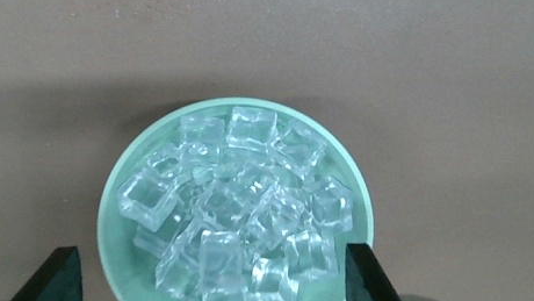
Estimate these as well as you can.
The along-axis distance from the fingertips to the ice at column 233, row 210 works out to 7 cm.
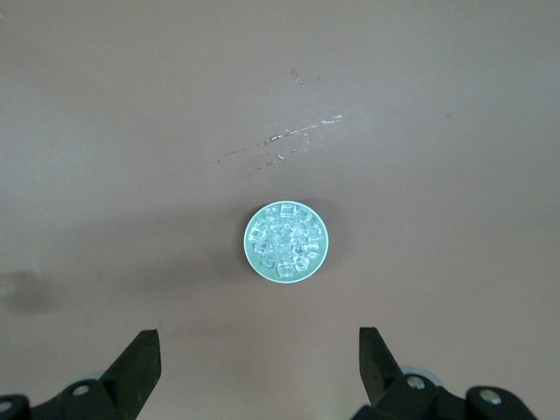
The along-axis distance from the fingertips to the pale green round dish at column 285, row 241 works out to 39 cm.
